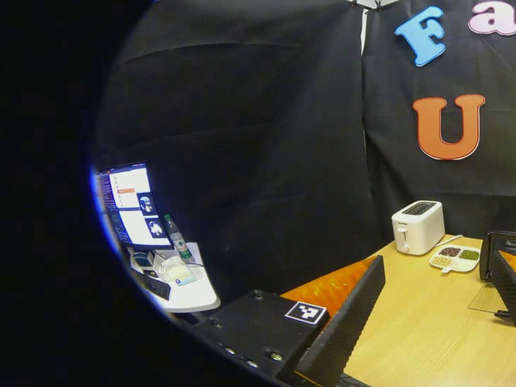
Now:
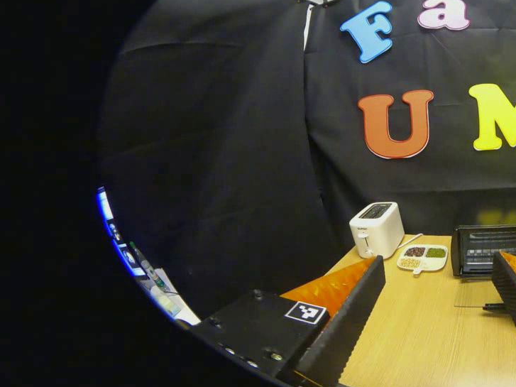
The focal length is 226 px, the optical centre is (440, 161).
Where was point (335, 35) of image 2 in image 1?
[390, 39]
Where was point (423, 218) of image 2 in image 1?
[467, 220]
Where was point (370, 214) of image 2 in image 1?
[413, 211]
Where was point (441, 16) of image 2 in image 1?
[491, 21]
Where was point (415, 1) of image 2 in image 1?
[465, 5]
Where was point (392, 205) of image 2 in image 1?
[436, 204]
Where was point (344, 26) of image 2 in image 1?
[398, 30]
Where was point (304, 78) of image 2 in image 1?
[361, 80]
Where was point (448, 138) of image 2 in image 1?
[498, 143]
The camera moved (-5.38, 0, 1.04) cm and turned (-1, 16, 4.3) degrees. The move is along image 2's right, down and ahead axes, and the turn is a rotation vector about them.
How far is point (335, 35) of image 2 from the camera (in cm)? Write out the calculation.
Match in image 1: (390, 39)
Lens distortion: too large to triangulate
Depth ≈ 78.7 cm
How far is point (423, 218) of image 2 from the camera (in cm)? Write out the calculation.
Match in image 1: (467, 220)
Lens distortion: too large to triangulate
Depth ≈ 85.0 cm
